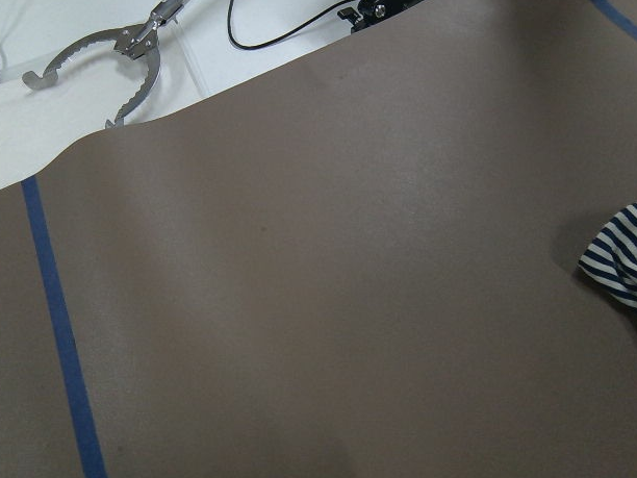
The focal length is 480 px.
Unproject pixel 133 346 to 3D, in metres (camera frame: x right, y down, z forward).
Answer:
(-0.096, 0.056, 0.252)

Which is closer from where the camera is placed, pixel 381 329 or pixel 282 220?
pixel 381 329

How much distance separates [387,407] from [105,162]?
23.0 cm

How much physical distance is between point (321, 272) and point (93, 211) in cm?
14.8

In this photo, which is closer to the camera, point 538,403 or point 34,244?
point 538,403

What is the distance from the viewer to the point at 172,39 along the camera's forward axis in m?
0.53

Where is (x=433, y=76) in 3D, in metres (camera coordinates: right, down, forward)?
(0.076, -0.107, 0.320)

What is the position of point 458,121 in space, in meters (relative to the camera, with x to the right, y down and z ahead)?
(0.087, -0.073, 0.300)

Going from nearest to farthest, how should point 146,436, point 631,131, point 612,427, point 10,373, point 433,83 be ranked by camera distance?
1. point 612,427
2. point 146,436
3. point 10,373
4. point 631,131
5. point 433,83

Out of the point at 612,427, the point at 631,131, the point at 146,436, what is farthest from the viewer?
the point at 631,131

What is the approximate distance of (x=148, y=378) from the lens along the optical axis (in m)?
0.24

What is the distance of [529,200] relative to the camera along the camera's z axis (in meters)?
0.27

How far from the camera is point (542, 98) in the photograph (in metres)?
0.30

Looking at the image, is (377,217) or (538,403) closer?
(538,403)

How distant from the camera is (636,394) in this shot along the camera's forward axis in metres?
0.21

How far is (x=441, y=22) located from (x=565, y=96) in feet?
0.34

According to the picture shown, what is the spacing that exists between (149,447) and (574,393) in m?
0.20

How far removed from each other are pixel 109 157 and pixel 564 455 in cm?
30.1

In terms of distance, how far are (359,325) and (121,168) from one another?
184mm

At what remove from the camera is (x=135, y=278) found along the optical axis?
271 millimetres

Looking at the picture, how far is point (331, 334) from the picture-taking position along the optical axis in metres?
0.24

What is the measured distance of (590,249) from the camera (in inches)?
9.13

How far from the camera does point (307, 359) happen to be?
0.24 metres
